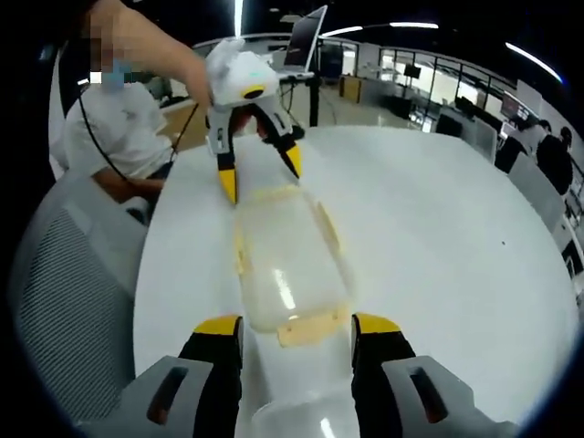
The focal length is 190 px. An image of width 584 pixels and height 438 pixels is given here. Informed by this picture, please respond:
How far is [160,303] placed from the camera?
16.3cm

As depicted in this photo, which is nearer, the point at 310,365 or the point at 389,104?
the point at 310,365

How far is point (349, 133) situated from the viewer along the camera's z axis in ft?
1.56

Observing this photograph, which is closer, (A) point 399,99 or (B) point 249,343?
(B) point 249,343

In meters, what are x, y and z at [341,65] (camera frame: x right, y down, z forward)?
(1.200, -4.156, 3.638)

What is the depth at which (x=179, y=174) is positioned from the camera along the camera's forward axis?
1.097 ft

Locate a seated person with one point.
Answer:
[114, 137]

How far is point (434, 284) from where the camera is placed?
7.00 inches

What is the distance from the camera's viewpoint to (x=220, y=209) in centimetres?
26.1

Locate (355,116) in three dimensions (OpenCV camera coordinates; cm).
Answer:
(109.3, -198.2, 300.9)

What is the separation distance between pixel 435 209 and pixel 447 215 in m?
0.03

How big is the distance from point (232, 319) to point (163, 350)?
0.421 ft

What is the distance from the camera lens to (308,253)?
21.2 centimetres

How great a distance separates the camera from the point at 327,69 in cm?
386.2

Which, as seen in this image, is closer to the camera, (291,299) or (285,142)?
(291,299)

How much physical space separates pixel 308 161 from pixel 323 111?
3356 millimetres

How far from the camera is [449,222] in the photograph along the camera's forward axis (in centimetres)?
24.6

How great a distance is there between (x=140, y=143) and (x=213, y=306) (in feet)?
2.25
